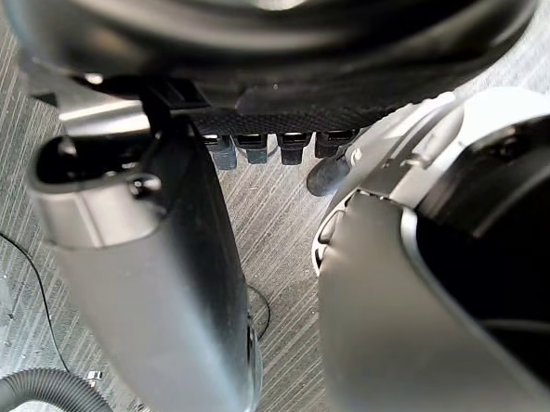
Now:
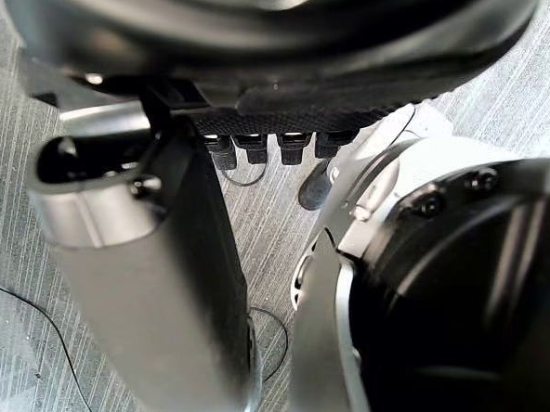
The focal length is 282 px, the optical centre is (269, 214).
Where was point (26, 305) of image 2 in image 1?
[7, 244]
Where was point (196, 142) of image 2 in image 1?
on the gripper
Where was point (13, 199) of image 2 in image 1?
[7, 130]
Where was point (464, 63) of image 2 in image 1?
on the gripper
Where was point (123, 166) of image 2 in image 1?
on the gripper
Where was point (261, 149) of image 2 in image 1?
on the gripper
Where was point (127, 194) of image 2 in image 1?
on the gripper
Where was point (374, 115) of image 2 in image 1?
on the gripper
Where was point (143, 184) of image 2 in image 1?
on the gripper
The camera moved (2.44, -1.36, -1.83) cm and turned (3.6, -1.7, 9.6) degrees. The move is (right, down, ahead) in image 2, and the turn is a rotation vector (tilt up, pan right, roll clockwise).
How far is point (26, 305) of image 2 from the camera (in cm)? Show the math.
Match in image 1: (7, 244)
Lens distortion: small
Corrected for the turn = (7, 244) rotated by (-3.6, 1.7, -9.6) degrees = (29, 303)
Shift in x = 29 - 26 = 3 px, too small to triangulate
Depth: about 85.1 cm
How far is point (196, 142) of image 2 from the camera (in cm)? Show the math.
Match in image 1: it moves with the camera, so can't triangulate
Depth: about 5.7 cm
